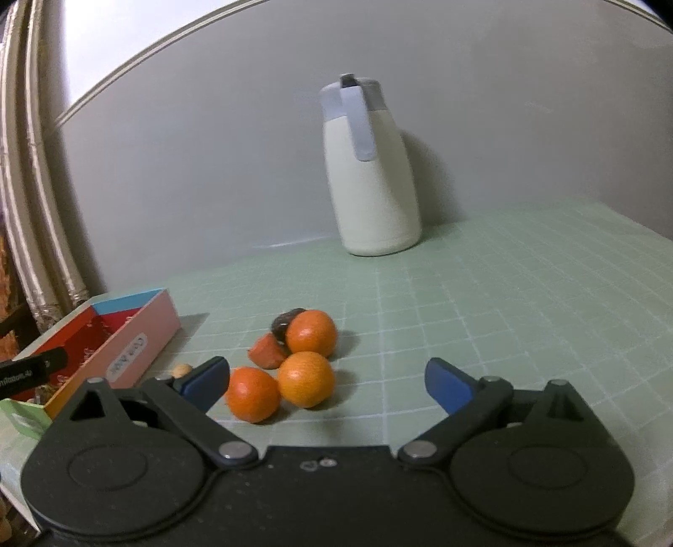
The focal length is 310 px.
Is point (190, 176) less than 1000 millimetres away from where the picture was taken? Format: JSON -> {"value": true}
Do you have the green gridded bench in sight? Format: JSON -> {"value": true}
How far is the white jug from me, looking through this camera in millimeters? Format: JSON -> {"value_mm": 412}
